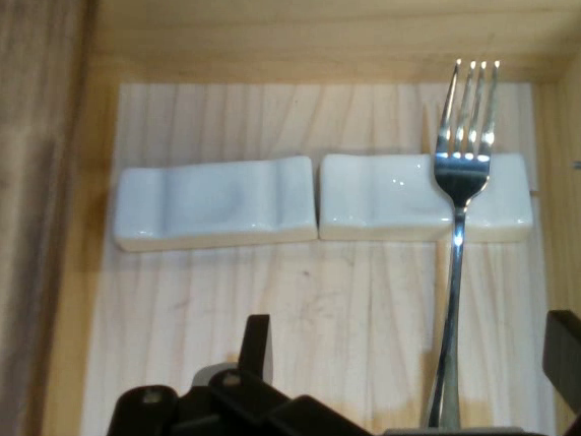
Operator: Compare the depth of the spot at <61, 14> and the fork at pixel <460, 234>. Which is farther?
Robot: The fork at pixel <460, 234>
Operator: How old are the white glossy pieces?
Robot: The photo can't tell me how old they are.
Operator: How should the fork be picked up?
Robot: Grip it by the handle, keeping clear of the pointed tines.
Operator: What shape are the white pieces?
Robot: Roughly rectangular, with a dipped top
